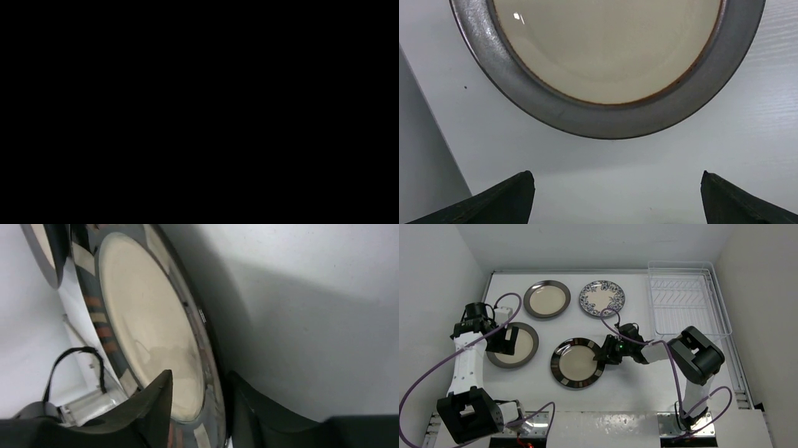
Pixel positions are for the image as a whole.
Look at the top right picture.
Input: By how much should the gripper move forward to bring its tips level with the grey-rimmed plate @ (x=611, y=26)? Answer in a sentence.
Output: Counting only the direction the gripper points, the grey-rimmed plate @ (x=611, y=26) is ahead of the jaw tips by 0.144 m.
